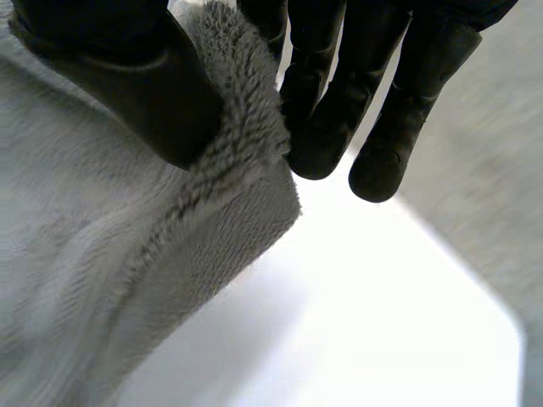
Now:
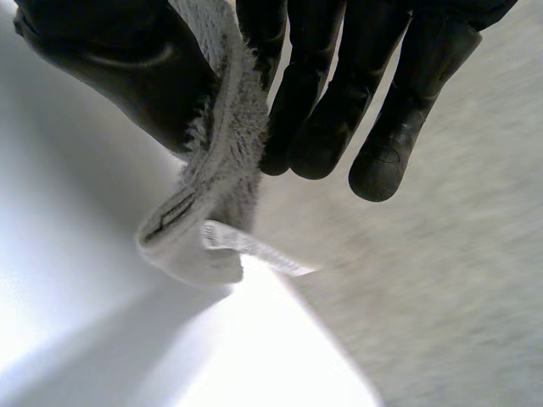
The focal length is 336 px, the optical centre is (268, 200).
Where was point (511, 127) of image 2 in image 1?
out of view
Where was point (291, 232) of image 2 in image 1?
[416, 164]
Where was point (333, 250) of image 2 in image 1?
[462, 178]
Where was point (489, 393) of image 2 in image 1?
out of view
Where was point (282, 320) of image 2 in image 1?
[411, 244]
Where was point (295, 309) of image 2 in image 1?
[424, 236]
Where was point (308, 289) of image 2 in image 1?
[437, 218]
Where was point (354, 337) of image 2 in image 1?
[488, 262]
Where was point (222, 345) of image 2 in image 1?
[359, 262]
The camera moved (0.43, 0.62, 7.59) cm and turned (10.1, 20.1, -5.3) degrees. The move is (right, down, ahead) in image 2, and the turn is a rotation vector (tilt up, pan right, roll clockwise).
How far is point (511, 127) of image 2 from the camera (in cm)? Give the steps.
Same point in image 1: out of view, so can't triangulate
Depth ≈ 48.4 cm
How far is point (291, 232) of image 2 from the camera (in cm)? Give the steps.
Same point in image 1: (416, 164)
Lens distortion: small
With the camera's turn undone = (416, 164) rotated by (-10.1, -20.1, 5.3) degrees = (289, 232)
Parallax in x = 289 - 291 = -2 px, too small to triangulate
Depth ≈ 61.6 cm
